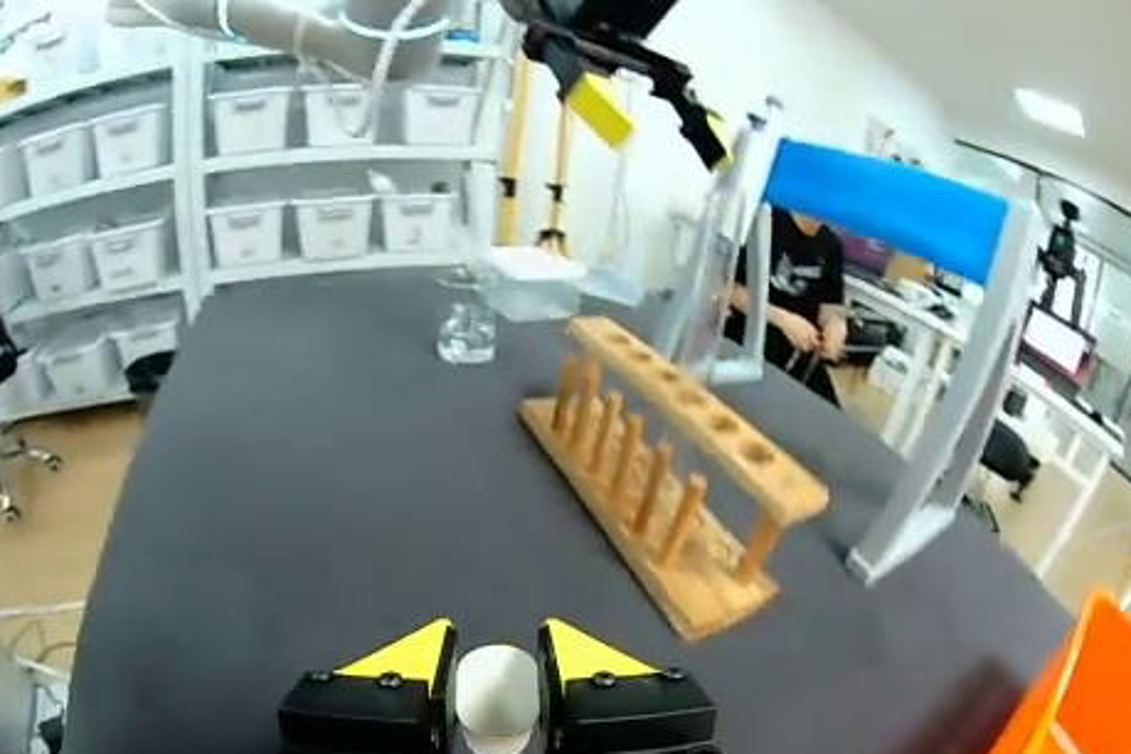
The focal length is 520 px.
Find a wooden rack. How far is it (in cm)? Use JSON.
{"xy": [705, 577], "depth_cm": 27.0}
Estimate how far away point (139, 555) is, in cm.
25.7
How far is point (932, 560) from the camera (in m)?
0.293
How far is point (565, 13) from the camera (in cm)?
26.1
